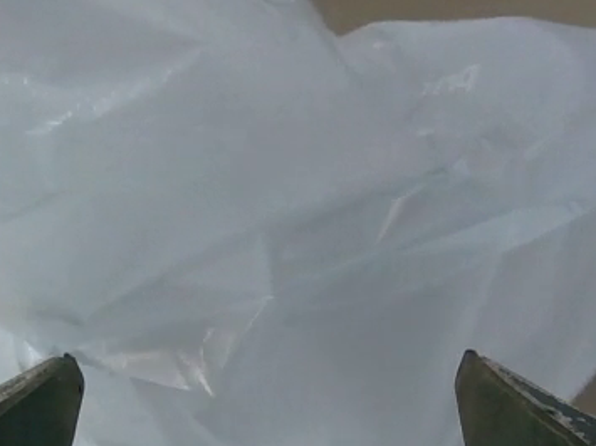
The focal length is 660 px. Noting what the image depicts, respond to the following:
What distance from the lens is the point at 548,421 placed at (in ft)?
0.337

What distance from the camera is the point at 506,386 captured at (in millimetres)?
121

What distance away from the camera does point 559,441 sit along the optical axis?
3.79 inches

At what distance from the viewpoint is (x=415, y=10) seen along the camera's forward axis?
48.6 centimetres

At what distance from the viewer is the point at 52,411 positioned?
0.127 metres

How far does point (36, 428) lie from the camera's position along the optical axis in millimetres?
117
